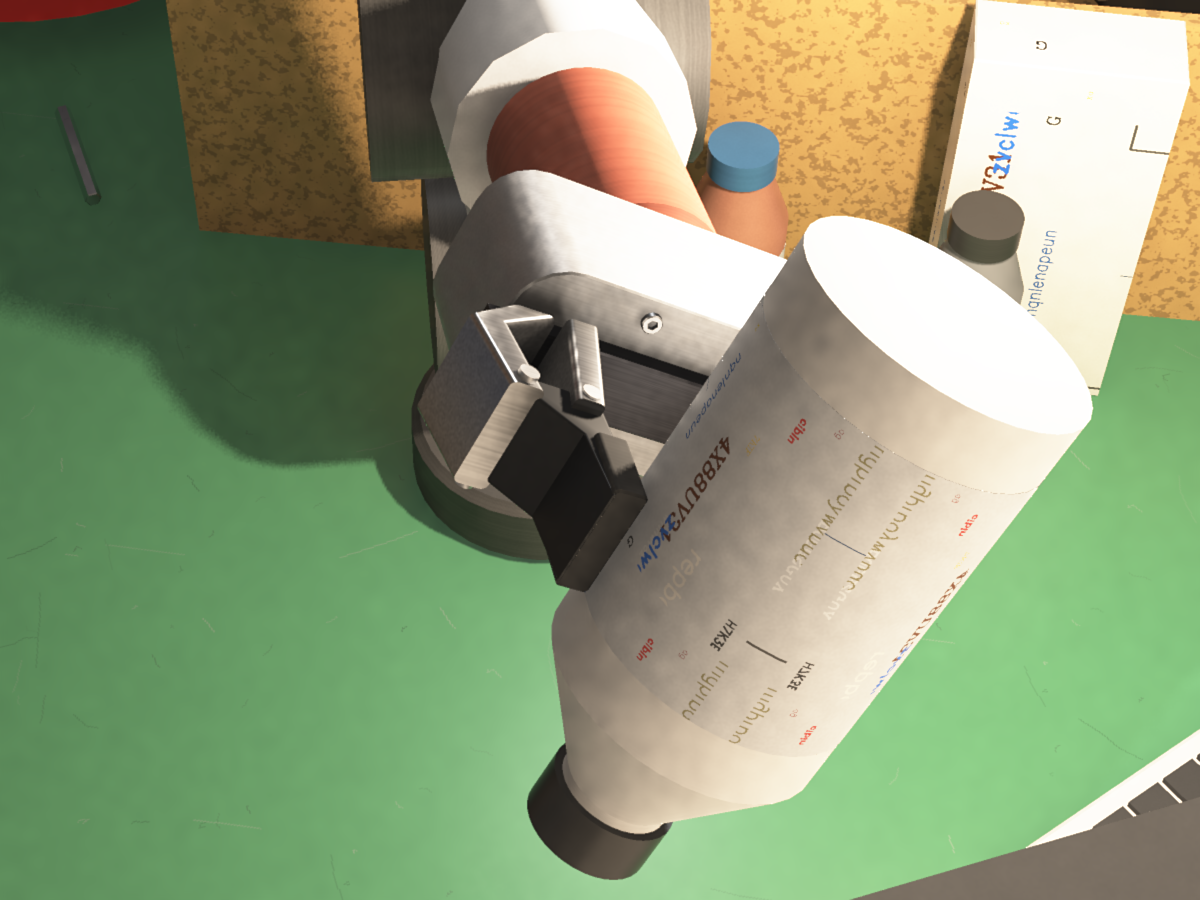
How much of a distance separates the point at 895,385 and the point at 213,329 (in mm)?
673

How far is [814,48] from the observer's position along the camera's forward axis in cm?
95.1

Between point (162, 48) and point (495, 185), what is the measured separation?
27.43 inches

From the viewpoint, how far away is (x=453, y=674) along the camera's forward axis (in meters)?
0.903

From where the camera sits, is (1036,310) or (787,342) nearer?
(787,342)

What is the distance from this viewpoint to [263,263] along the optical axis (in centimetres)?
105.6

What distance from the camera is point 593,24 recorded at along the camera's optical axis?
578 millimetres

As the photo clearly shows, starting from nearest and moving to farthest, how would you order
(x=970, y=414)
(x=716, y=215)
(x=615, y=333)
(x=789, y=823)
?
(x=970, y=414)
(x=615, y=333)
(x=789, y=823)
(x=716, y=215)

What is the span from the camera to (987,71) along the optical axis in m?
0.885

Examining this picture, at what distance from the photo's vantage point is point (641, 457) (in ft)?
1.696

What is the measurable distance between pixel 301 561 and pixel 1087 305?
1.182ft

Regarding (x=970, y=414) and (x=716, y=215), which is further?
(x=716, y=215)

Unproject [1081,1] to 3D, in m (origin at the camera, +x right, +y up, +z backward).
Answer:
(0.262, 0.244, -1.204)

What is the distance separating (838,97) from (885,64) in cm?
2.7

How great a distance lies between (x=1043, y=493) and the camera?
3.202 ft

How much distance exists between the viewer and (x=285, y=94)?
100.0 centimetres

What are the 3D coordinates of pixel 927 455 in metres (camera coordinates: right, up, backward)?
(0.059, -0.001, -0.401)
